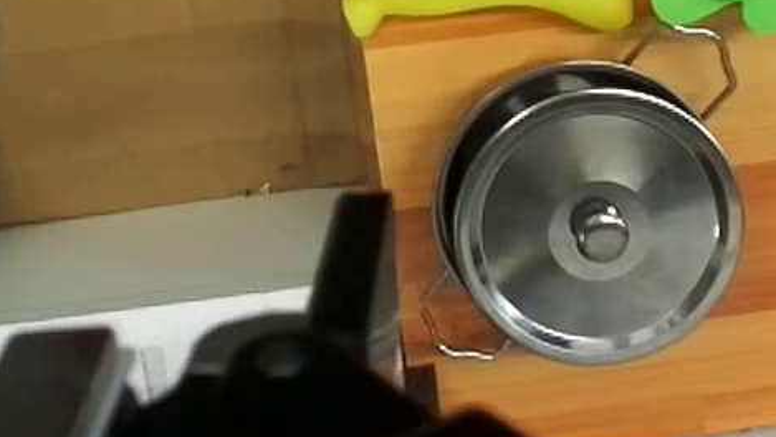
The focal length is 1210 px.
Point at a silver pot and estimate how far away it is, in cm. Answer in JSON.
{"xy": [586, 209], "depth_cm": 40.8}
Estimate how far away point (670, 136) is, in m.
0.406
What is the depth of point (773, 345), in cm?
46.9
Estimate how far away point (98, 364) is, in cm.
10.7
